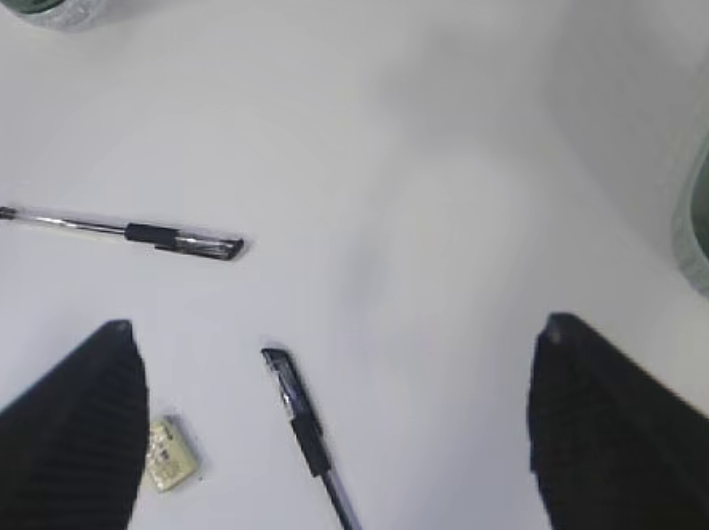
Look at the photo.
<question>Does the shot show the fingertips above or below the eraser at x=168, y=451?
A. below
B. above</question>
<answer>B</answer>
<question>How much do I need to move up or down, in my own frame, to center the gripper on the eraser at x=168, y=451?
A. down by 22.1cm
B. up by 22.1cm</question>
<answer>A</answer>
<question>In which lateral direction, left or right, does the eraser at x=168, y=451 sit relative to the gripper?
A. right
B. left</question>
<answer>B</answer>
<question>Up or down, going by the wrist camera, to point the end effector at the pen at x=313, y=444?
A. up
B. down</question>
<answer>B</answer>
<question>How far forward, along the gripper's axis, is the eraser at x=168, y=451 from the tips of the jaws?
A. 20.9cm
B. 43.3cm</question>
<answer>A</answer>
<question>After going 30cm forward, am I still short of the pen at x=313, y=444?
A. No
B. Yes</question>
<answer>A</answer>
